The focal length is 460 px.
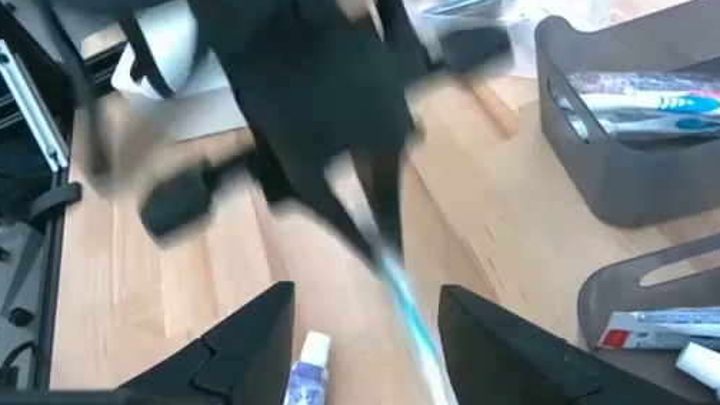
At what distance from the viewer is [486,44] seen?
0.696 feet

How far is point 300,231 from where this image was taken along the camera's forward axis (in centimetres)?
36.9

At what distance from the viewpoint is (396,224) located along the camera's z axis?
0.246 metres

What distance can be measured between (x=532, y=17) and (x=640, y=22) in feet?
0.429

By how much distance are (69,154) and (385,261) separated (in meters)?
0.450

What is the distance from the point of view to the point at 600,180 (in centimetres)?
29.2

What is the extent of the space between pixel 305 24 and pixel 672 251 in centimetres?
19.0

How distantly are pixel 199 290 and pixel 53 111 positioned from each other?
36.3 cm

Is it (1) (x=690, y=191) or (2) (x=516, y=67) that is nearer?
(1) (x=690, y=191)

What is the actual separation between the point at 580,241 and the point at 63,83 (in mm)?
595

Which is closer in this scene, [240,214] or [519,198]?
[519,198]

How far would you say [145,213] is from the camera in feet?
0.637

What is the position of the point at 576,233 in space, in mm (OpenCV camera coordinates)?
(142, 21, 313)

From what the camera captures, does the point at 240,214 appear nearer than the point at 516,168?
No

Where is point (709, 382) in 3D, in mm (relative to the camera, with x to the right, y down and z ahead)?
(168, 87, 229)

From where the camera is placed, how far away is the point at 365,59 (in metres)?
0.174

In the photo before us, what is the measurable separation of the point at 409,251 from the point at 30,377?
1.023 feet

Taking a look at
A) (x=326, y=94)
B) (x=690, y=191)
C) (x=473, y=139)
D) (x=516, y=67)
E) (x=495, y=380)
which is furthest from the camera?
(x=516, y=67)

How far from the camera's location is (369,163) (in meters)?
0.216

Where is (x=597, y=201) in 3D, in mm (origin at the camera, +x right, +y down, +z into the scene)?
(153, 0, 307)

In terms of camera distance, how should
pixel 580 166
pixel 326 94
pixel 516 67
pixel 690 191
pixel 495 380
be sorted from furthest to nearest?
pixel 516 67 → pixel 580 166 → pixel 690 191 → pixel 326 94 → pixel 495 380

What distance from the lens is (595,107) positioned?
13.09 inches

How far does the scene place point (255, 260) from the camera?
0.363 meters
